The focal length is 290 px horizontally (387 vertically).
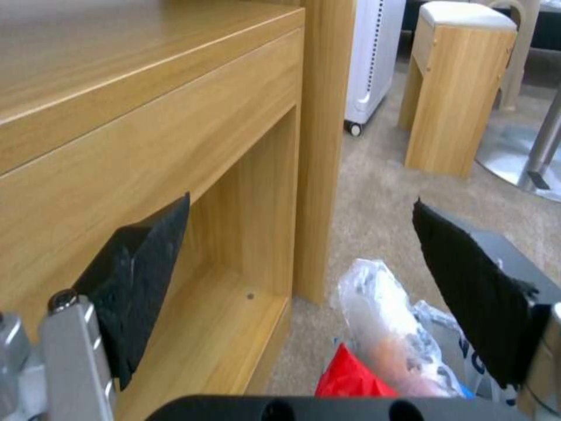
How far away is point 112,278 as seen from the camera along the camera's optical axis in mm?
75

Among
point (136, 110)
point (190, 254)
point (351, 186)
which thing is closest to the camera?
point (136, 110)

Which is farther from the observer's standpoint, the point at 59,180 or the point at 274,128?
the point at 274,128

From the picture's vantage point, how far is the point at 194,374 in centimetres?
46.4

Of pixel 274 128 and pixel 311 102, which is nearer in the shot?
pixel 274 128

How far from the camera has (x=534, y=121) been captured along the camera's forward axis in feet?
4.644

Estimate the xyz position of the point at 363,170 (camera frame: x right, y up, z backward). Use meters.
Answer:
(0.343, 0.129, -1.150)

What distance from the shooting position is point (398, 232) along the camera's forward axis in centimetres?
89.6

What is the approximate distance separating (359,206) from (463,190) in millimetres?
403

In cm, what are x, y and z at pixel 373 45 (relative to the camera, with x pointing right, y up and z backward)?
(39.1, 51.7, -116.6)

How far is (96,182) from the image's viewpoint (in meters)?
0.169

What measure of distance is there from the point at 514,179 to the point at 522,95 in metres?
0.944

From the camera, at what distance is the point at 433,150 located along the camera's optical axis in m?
1.108

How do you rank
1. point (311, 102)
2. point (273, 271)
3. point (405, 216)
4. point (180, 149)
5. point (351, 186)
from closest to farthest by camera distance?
point (180, 149) < point (311, 102) < point (273, 271) < point (405, 216) < point (351, 186)

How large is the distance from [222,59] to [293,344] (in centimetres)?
51.4

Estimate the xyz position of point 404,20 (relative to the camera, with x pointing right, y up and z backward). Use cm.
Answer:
(99.6, 114.3, -223.2)

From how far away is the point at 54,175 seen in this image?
5.80 inches

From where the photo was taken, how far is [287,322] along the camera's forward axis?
622 mm

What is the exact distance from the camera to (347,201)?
101.3 cm

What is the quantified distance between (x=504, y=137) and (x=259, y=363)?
54.14 inches

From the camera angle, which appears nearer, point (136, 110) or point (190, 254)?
point (136, 110)

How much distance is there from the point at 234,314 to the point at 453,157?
0.992 metres

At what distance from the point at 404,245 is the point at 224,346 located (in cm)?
60.2
